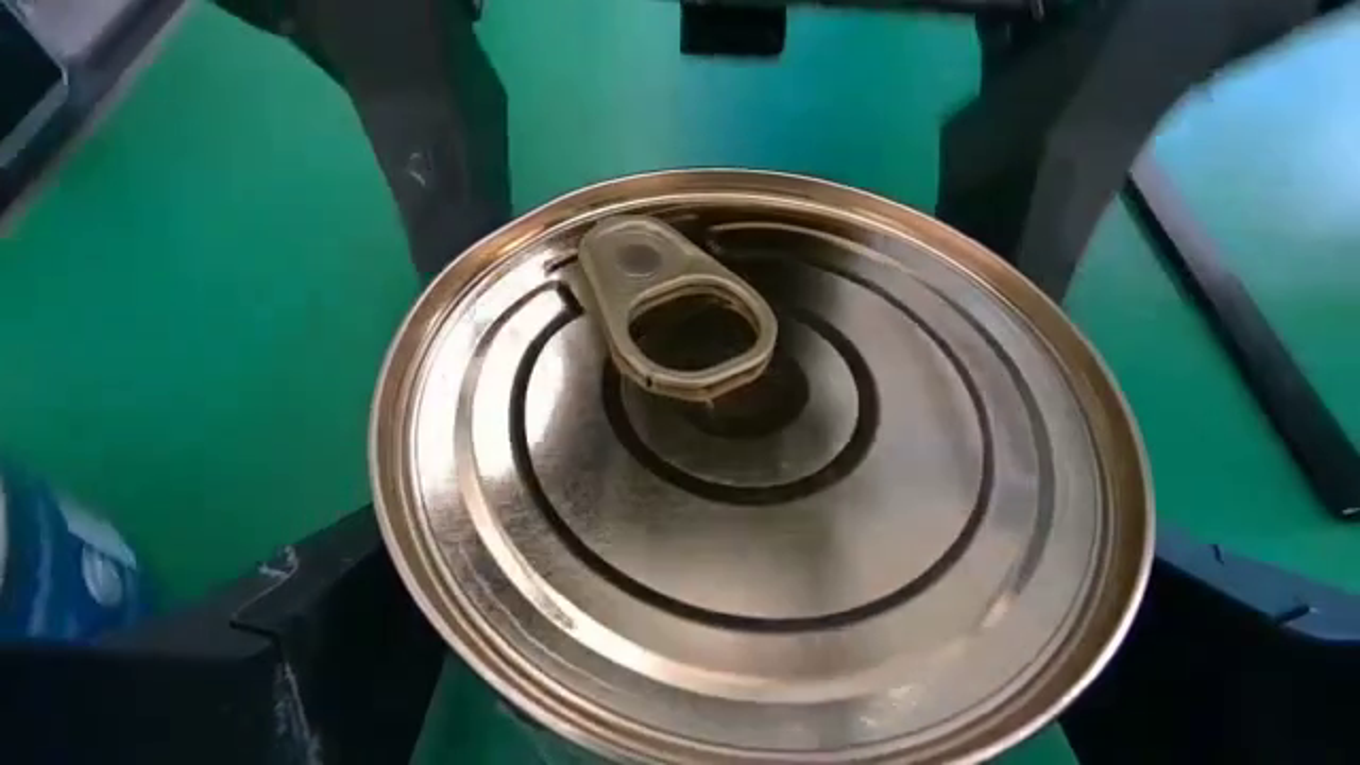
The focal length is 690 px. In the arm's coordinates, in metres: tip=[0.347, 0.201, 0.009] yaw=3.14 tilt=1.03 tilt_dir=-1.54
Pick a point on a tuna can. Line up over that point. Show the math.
Tuna can: pixel (757, 464)
Spot straight below the gripper: (745, 501)
Offset right in the picture: about 0.000 m
Offset up in the picture: about -0.011 m (as if seen from straight overhead; perspective puts the point's pixel above the landing spot)
Picture right, in the arm's axes = (cos(yaw), sin(yaw)) = (cos(3.14), sin(3.14)) = (-1.000, 0.002)
Picture up, in the arm's axes = (-sin(yaw), cos(yaw)) = (-0.002, -1.000)
Move = offset right * picture right + offset up * picture up = 0.000 * (-1.000, 0.002) + (-0.011) * (-0.002, -1.000) = (0.000, 0.011) m
Goal = tip + move = (0.347, 0.201) + (0.000, 0.011) = (0.347, 0.212) m
Distance to move = sqrt(0.000^2 + 0.011^2) = 0.011 m
Lined up before moving (within 0.02 m)? 0.011 < 0.02, so yes
